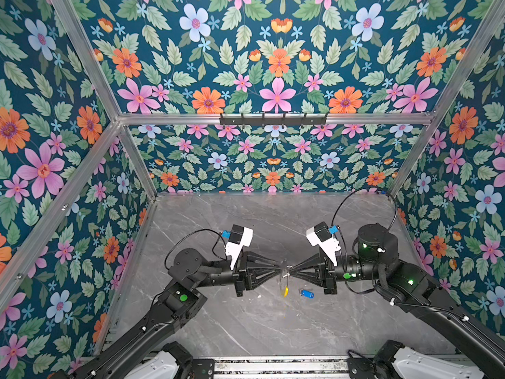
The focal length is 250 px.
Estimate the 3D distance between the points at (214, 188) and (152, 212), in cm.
31.2
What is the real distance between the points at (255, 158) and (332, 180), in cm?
39.7
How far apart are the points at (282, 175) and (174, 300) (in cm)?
80.6
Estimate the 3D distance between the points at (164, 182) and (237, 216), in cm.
40.0
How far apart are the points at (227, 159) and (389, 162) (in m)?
0.730
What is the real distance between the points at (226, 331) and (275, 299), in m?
0.202
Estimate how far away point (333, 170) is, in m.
1.167
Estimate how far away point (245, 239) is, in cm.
53.2
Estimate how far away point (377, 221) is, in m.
1.139
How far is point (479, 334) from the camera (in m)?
0.420
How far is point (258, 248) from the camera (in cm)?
104.0
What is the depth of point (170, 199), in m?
1.229
